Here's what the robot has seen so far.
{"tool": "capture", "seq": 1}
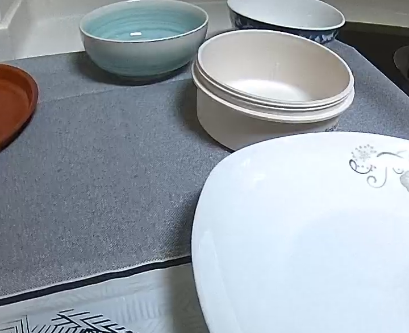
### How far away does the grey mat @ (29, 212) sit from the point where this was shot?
The distance from the camera to the grey mat @ (29, 212) is 26.3 cm.

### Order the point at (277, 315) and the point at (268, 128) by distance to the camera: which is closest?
Comparing how far the point at (277, 315) and the point at (268, 128) are from the camera, the nearer is the point at (277, 315).

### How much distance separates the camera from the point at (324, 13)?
The distance from the camera to the point at (324, 13) is 42.9 cm.

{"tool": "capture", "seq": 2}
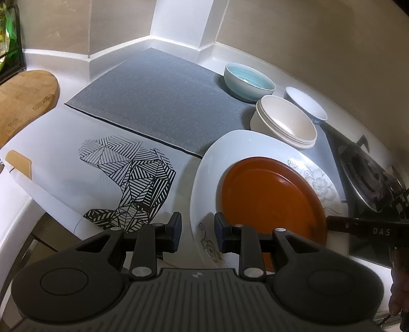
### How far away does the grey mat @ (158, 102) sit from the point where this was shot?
Seen from the camera, the grey mat @ (158, 102) lies at a depth of 30.6 cm.

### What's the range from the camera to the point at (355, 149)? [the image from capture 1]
The depth of the point at (355, 149) is 25.3 cm.

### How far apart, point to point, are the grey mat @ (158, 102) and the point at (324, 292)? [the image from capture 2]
Taking depth into account, the grey mat @ (158, 102) and the point at (324, 292) are 32.5 cm apart.

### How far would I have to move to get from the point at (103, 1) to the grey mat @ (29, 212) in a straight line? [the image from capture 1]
The grey mat @ (29, 212) lies at a distance from the point at (103, 1) of about 38.3 cm.

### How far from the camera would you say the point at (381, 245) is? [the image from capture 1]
The distance between the lens and the point at (381, 245) is 22.2 cm.

